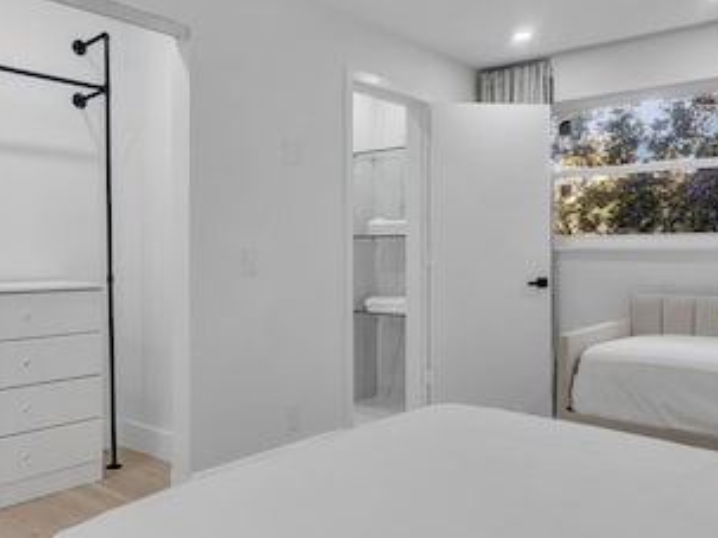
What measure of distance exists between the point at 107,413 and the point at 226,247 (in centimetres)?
141

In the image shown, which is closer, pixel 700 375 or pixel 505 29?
pixel 700 375

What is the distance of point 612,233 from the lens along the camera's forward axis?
15.0ft

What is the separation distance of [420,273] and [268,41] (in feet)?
6.02

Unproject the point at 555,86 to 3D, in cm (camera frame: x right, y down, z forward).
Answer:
(128, -121, 469)

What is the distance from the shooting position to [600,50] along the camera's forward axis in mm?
4529

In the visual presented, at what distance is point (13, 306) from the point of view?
2918mm

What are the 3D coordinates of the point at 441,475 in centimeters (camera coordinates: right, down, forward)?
(17, 45, 150)

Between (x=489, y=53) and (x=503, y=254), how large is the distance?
52.7 inches

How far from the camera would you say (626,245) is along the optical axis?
4.47m

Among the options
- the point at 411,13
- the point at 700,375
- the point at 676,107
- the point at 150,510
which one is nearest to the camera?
the point at 150,510

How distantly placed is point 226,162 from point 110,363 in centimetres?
141

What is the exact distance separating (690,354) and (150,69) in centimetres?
310

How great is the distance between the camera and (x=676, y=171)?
440 cm

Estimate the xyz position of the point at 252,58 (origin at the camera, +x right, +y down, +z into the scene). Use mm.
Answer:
(-508, -981, 3147)

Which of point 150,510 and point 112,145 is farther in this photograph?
point 112,145

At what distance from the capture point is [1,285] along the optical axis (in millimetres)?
3165

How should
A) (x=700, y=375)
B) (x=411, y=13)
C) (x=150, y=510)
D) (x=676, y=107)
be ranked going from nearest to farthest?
1. (x=150, y=510)
2. (x=700, y=375)
3. (x=411, y=13)
4. (x=676, y=107)

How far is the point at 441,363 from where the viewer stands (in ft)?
14.2

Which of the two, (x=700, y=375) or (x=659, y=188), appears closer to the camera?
(x=700, y=375)

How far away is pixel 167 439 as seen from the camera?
3589mm

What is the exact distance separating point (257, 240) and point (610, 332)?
2.10m

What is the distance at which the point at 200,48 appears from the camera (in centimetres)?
289
